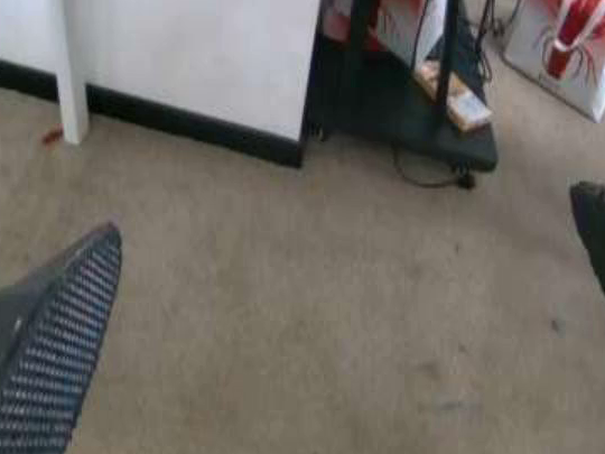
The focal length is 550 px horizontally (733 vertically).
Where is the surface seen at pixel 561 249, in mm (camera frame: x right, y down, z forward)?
(535, 34, 1126)

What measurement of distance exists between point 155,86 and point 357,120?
1.340 feet

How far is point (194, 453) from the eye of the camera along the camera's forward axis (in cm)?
73.3

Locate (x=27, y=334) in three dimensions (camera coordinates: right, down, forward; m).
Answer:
(-0.045, 0.013, 0.089)

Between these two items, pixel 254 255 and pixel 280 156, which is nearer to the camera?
pixel 254 255

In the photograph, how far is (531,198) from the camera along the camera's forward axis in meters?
1.20

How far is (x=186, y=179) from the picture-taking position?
40.49 inches

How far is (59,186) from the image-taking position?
957 millimetres

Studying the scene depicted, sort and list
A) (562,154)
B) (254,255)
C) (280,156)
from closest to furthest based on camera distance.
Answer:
(254,255), (280,156), (562,154)

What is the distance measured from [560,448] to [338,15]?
2.565ft

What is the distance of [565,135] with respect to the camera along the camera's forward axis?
138.9 cm

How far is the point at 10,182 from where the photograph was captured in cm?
94.1

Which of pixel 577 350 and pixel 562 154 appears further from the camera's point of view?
pixel 562 154

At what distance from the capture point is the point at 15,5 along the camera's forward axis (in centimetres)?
98.4

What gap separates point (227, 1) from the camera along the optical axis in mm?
937

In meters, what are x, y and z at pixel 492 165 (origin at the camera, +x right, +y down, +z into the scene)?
(0.397, -0.096, 1.130)

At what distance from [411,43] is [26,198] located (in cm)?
79.9

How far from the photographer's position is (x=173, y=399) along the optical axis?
0.77 metres

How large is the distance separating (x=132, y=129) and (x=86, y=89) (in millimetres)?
105

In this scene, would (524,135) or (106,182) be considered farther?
(524,135)

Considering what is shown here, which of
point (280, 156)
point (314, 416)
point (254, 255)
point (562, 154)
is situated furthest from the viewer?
point (562, 154)

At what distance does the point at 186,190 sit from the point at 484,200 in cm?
62.7

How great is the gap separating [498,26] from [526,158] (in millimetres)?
486
